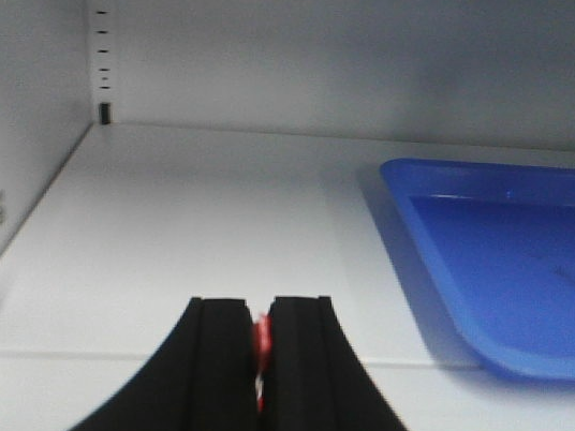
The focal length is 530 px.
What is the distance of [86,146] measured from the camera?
1.744 feet

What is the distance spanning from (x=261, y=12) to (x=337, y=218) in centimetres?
25.0

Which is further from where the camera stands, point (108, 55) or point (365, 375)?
point (108, 55)

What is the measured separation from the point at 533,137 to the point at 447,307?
0.423 meters

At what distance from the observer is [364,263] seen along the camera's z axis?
39.6 centimetres

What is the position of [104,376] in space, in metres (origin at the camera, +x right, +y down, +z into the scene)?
(-0.097, 0.086, 0.280)

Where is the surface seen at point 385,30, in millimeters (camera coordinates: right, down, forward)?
(106, -201, 574)

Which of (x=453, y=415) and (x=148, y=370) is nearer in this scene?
(x=148, y=370)

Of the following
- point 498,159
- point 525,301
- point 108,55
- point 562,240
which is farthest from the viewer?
point 498,159

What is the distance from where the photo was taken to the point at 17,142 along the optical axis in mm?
376

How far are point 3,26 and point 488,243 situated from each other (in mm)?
388

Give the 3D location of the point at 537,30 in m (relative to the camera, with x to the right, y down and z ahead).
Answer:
(0.274, -0.203, 0.591)

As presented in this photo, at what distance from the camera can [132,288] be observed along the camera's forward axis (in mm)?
345

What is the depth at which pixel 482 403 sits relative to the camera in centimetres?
29.3

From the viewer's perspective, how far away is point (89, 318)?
1.036 ft

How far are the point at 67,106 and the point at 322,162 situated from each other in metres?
0.258

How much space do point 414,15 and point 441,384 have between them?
16.19 inches

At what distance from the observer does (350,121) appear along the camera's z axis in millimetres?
624

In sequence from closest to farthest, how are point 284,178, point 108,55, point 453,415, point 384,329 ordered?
point 453,415 → point 384,329 → point 284,178 → point 108,55

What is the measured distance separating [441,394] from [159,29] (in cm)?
44.8

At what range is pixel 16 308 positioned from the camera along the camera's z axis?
1.039 feet

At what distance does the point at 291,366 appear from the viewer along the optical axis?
3.46 inches

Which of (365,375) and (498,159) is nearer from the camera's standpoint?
(365,375)
